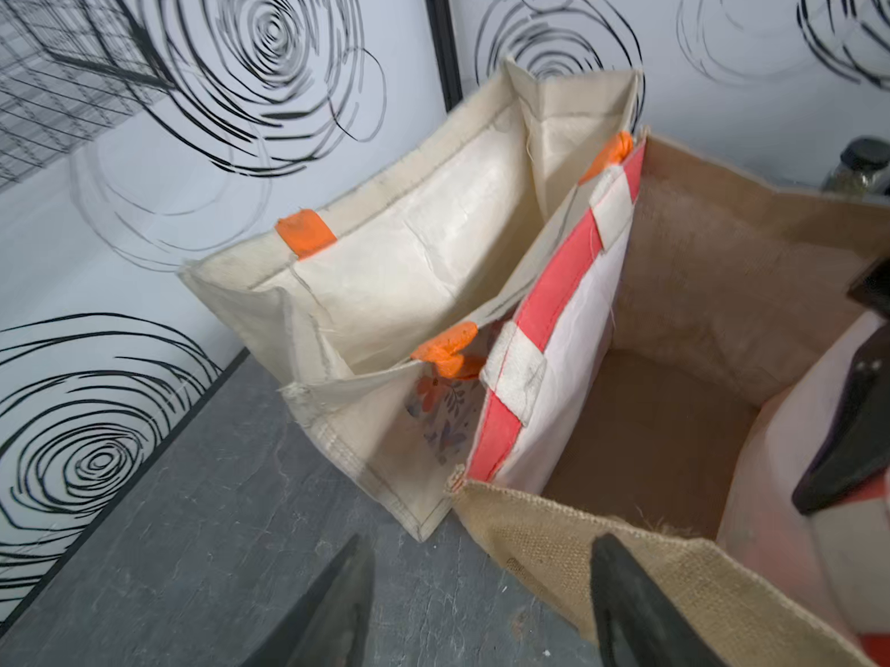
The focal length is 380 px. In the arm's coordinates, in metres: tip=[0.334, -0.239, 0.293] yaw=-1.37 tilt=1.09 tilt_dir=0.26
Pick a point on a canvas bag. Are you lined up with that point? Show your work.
Canvas bag: at (425, 252)
Going straight down, the gripper lands at: (526, 598)
Error right in the image ≈ -0.070 m
Error up in the image ≈ 0.247 m
Image right, in the arm's axes = (cos(yaw), sin(yaw)) = (cos(-1.37), sin(-1.37)) = (0.199, -0.980)
Image up, in the arm's axes = (-sin(yaw), cos(yaw)) = (0.980, 0.199)
Move = error right × image right + error up × image up = -0.070 × (0.199, -0.980) + 0.247 × (0.980, 0.199) = (0.228, 0.118) m
Goal = tip + move = (0.334, -0.239) + (0.228, 0.118) = (0.562, -0.121) m
Distance to move = √(0.228² + 0.118²) = 0.257 m
Lined up (within 0.02 m)? 0.257 ≥ 0.02, so no
